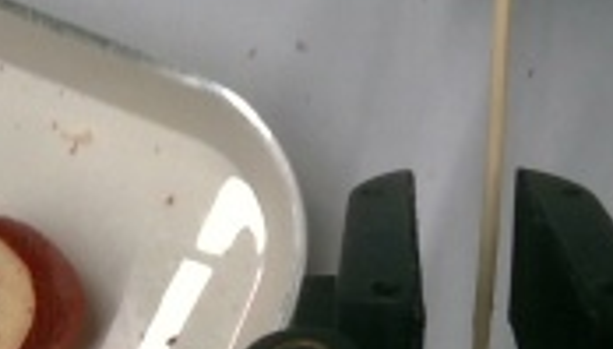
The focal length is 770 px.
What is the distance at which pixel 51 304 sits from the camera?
0.423 feet

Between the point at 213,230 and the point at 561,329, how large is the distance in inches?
3.29

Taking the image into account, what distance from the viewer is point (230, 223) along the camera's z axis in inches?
5.71

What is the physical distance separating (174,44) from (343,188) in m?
0.044

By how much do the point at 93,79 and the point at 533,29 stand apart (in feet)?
0.278

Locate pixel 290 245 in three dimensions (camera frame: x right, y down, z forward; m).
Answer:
(-0.002, 0.012, 0.132)

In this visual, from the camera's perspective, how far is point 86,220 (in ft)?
0.484

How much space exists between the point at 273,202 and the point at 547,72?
5.9cm

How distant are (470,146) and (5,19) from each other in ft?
0.286

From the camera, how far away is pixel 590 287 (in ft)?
0.228

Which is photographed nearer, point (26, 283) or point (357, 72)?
point (26, 283)

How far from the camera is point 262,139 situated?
5.15 inches

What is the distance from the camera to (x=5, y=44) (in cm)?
14.9

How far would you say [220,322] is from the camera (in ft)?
0.467

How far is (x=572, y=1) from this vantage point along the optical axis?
148 millimetres

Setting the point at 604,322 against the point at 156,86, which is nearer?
the point at 604,322

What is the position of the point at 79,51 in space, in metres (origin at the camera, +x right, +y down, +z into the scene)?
(-0.039, -0.022, 0.140)

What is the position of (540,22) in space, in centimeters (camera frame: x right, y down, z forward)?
(4.7, -3.0, 14.8)

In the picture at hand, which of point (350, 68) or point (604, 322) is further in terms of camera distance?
point (350, 68)

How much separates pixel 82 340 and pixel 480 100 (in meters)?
0.087

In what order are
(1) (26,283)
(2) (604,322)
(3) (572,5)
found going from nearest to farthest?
(2) (604,322) < (1) (26,283) < (3) (572,5)

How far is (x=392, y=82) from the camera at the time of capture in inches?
5.87

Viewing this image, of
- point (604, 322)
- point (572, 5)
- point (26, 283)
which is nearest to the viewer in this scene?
point (604, 322)
